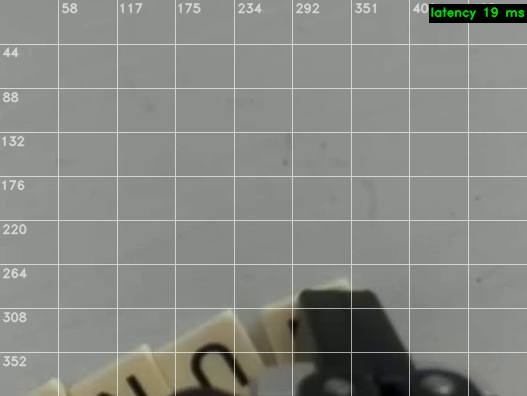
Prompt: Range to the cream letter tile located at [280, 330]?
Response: 18.0 cm.

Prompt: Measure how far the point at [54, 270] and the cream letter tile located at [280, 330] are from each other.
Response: My estimate is 4.8 cm.

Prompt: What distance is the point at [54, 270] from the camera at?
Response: Close to 17.6 cm.

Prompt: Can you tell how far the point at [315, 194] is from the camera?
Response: 17.8 cm or so.

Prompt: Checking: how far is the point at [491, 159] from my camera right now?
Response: 18.0 cm, roughly.

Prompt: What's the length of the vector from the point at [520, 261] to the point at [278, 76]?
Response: 6.2 cm or so.

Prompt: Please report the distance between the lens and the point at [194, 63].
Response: Approximately 17.4 cm.

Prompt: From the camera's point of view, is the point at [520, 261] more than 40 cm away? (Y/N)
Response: N

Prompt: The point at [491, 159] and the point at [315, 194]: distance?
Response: Estimated: 3.5 cm.

